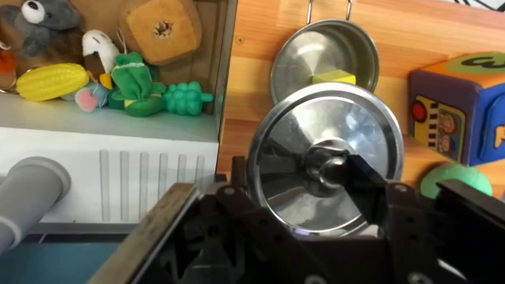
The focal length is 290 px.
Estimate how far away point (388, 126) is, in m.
0.178
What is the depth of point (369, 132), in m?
0.179
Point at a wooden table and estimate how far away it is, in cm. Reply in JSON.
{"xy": [250, 79], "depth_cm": 27.4}
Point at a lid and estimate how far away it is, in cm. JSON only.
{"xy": [292, 134], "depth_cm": 17.4}
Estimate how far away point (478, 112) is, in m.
0.237
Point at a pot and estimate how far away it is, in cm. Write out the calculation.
Position in the image: (324, 66)
Edge pixels: (278, 53), (373, 42)
Size in the image = √((373 - 278)² + (53 - 42)²) = 96 px
True size ≈ 8.2 cm
Depth = focal length · true size / size in the image = 290 · 8.2 / 96 = 24.8 cm
